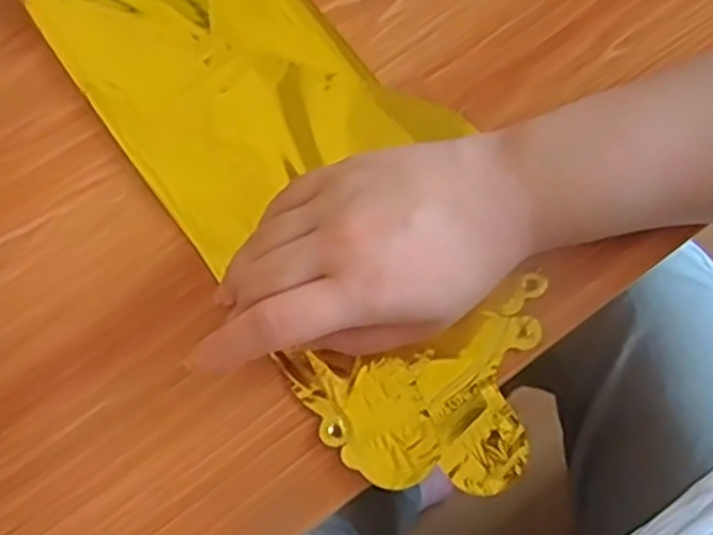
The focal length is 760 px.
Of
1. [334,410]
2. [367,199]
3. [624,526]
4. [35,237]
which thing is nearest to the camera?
[367,199]

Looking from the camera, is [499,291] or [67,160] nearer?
[499,291]

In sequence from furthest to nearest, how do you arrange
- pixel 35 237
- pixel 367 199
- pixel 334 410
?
pixel 35 237, pixel 334 410, pixel 367 199

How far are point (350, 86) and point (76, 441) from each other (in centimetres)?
20.8

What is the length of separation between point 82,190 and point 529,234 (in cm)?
22.4

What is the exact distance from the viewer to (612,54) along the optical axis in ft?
1.243

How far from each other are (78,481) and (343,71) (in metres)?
0.225

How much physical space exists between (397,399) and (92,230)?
171 mm

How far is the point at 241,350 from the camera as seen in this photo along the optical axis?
1.052 feet

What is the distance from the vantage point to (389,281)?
31.4cm

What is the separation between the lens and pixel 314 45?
0.394 meters

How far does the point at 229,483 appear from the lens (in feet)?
1.176

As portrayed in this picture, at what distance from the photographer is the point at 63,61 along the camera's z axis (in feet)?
1.356

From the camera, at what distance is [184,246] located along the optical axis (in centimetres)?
38.5

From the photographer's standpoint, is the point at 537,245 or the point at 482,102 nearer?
the point at 537,245

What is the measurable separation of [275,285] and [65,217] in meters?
0.138

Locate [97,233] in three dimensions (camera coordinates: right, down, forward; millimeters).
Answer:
(-124, -18, 393)

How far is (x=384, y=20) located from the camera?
0.399 meters

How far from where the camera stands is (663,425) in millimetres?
536

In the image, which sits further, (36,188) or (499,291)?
(36,188)

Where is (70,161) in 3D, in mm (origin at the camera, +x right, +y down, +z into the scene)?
(-141, -55, 404)

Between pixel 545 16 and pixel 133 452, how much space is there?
29.5cm

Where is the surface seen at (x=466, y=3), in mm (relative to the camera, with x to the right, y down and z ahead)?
(59, -143, 396)
